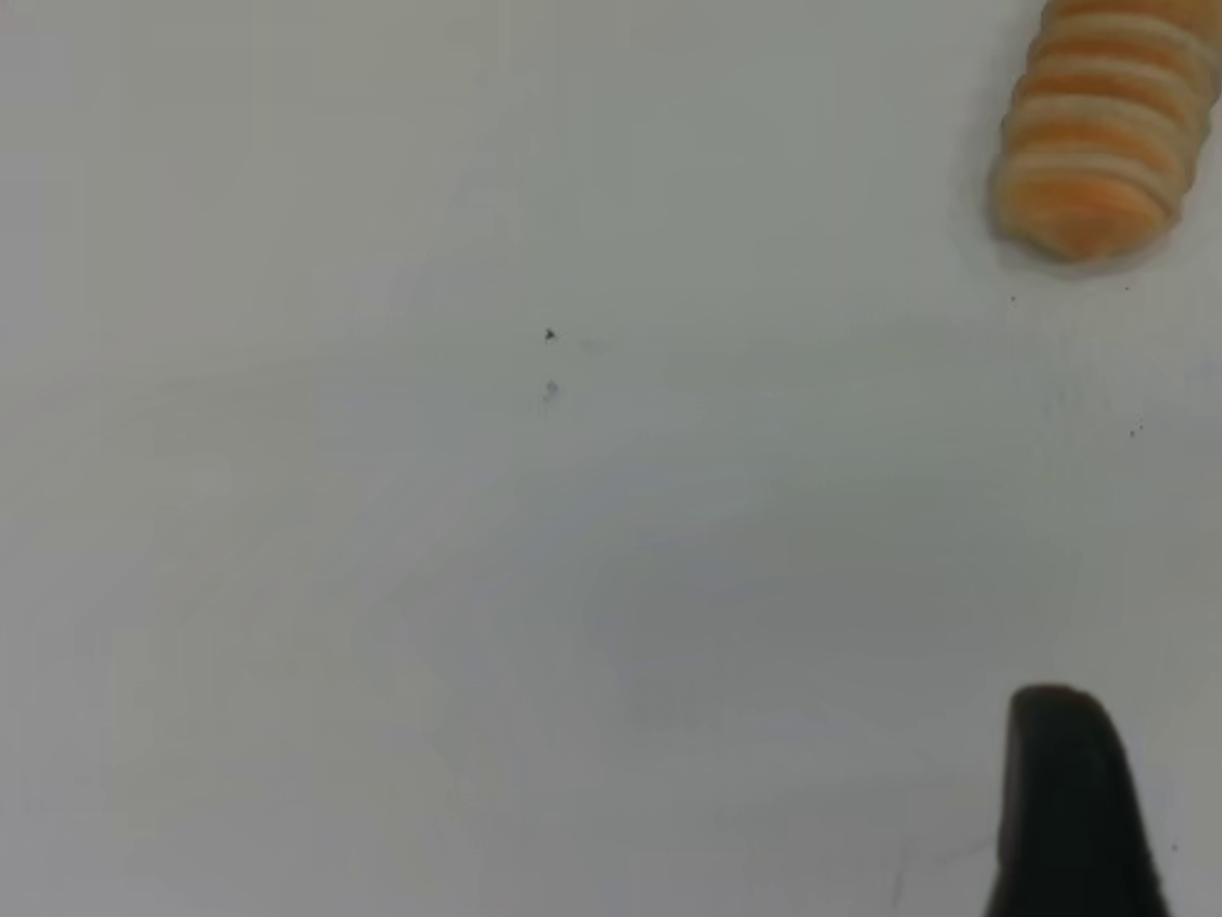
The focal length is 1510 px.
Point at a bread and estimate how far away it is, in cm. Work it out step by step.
Pixel: (1116, 73)
Endpoints: (1029, 46), (1213, 107)
Span in pixels = √((1213 − 1029)² + (107 − 46)²) = 194 px
Actual span ≈ 6.5 cm
Distance = focal length × actual span ÷ span in pixels = 1510 × 6.5 ÷ 194 = 50.6 cm
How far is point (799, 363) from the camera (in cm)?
49.3
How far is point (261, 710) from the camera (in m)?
0.44
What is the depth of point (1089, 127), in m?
0.48
